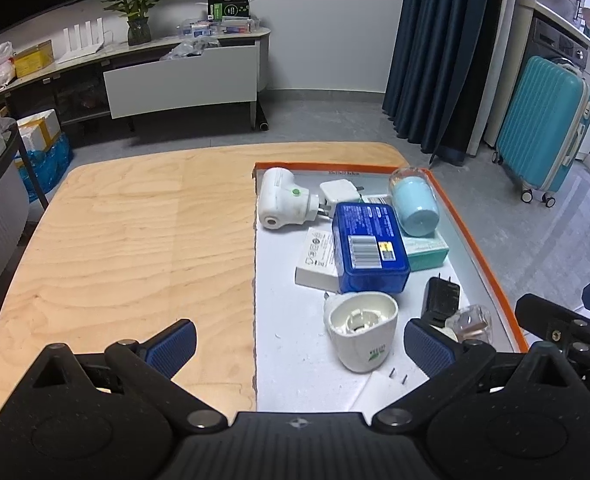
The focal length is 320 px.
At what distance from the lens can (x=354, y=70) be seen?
160.9 centimetres

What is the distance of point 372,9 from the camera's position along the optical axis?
4.388ft

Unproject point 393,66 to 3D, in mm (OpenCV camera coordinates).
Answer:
(509, -916, 1466)

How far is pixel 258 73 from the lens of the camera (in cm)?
112.0

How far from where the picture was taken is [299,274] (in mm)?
291

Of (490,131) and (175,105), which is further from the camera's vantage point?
(490,131)

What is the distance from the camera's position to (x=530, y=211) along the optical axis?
112.5 cm

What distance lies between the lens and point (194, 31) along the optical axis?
1089 millimetres

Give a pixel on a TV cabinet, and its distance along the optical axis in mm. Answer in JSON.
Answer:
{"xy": [182, 78], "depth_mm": 1051}

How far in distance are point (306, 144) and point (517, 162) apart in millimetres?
1235

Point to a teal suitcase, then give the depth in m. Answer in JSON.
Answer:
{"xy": [545, 126], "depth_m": 0.971}

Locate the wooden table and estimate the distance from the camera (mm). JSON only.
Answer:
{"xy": [130, 234], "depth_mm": 335}

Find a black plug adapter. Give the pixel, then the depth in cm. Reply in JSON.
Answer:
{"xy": [441, 299], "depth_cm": 27.3}

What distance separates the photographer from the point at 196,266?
1.010 ft

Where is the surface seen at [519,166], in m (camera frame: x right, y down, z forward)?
(1.013, -0.344, 1.176)

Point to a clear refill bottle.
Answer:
[472, 323]

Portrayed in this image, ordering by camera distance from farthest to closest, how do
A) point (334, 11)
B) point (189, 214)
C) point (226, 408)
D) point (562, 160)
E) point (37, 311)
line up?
1. point (334, 11)
2. point (562, 160)
3. point (189, 214)
4. point (37, 311)
5. point (226, 408)

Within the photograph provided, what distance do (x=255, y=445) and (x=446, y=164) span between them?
1497mm

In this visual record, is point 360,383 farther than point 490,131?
No

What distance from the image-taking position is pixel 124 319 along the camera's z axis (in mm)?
257

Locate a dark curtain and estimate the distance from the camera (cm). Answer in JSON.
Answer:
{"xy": [441, 39], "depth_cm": 106.1}

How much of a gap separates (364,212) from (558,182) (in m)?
1.372

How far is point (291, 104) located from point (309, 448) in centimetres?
178.9
